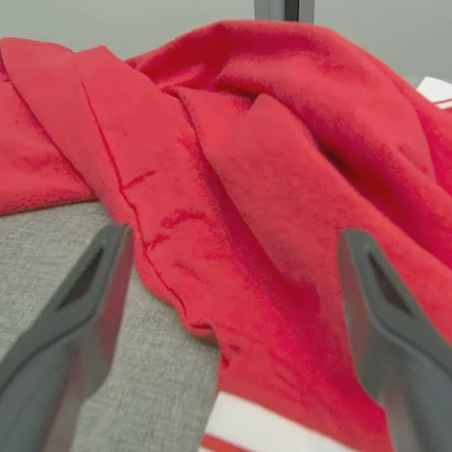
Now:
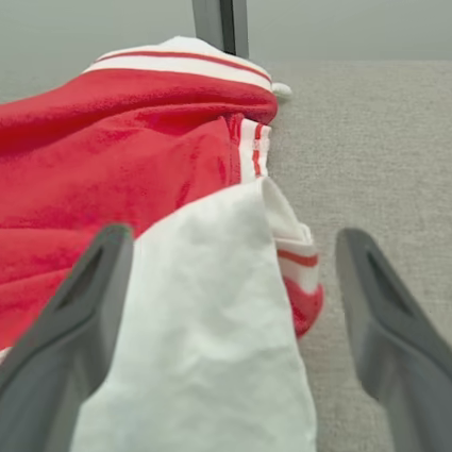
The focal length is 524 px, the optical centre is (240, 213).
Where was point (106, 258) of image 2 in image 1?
on the gripper
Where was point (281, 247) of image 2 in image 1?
out of view
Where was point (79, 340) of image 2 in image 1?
on the gripper
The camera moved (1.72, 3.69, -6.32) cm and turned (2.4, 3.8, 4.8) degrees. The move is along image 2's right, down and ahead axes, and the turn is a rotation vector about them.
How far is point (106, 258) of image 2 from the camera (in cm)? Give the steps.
In image 1: it moves with the camera, so can't triangulate
Estimated depth: about 9.3 cm
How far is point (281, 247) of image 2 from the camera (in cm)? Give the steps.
In image 1: out of view, so can't triangulate
Estimated depth: about 13.7 cm
